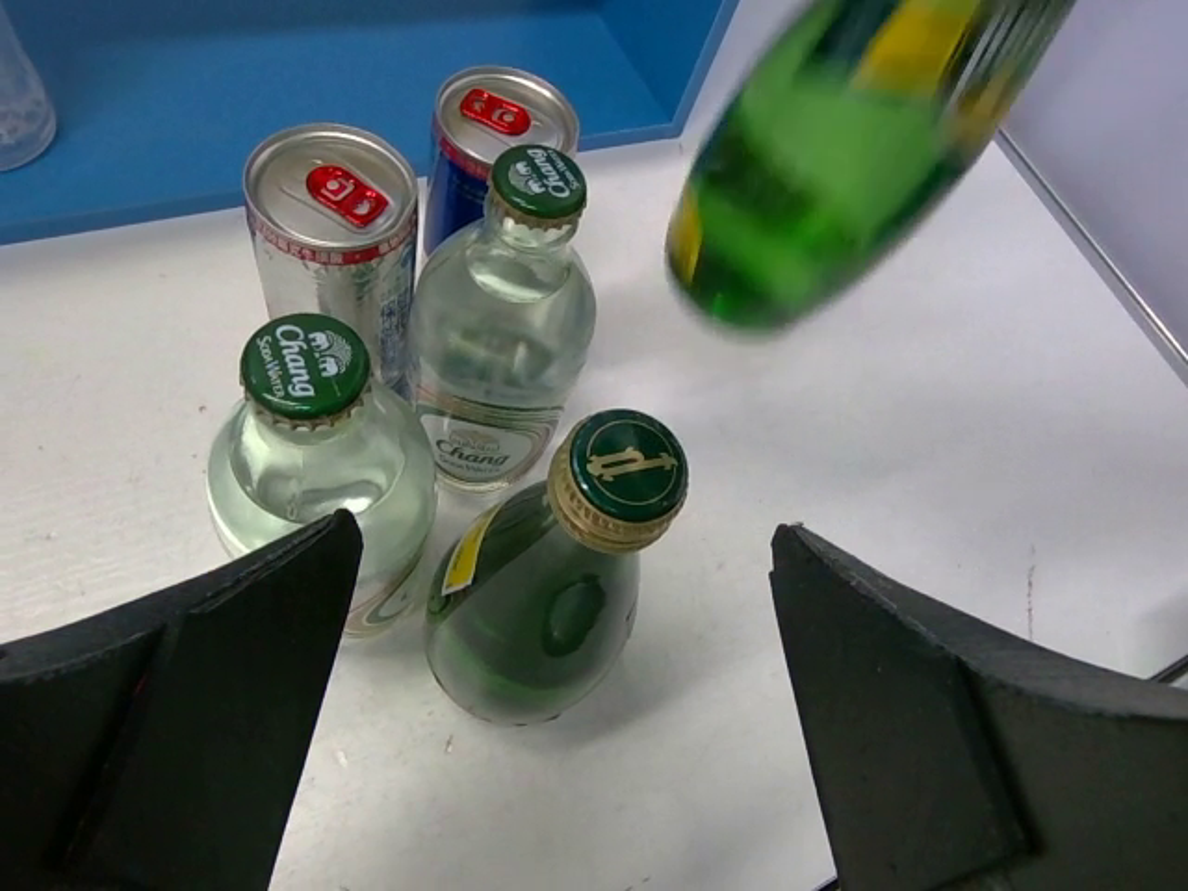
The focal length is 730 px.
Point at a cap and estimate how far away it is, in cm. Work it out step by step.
Location: (620, 472)
Edge pixels: (579, 539), (657, 422)
Size in pixels = √((657 - 579)² + (539 - 422)²) = 141 px
Physical size ≈ 2.9 cm
Distance = focal length · physical size / size in pixels = 730 · 2.9 / 141 = 15.0 cm
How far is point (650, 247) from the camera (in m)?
0.431
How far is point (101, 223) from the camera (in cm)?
34.0
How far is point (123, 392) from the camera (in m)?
0.313
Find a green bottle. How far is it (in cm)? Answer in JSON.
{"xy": [533, 593], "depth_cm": 19.1}
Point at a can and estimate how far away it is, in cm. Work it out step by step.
Location: (327, 186)
Edge pixels: (257, 260), (414, 260)
Size in pixels = 414 - 257 = 157 px
Physical size ≈ 4.9 cm
Distance = focal length · physical size / size in pixels = 730 · 4.9 / 157 = 22.8 cm
